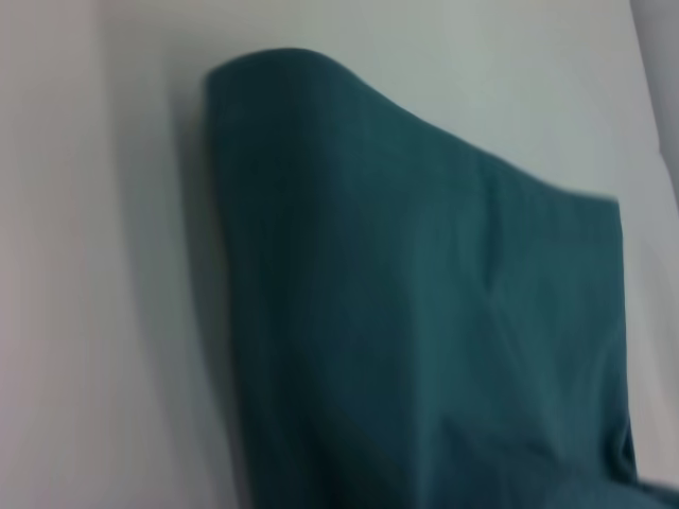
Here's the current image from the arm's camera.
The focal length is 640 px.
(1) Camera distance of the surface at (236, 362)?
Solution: 19.0 cm
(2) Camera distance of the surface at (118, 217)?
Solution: 17.2 cm
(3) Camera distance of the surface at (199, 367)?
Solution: 18.1 cm
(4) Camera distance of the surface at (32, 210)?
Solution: 15.5 cm
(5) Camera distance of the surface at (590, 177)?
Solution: 50.0 cm
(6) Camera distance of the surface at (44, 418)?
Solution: 14.6 cm
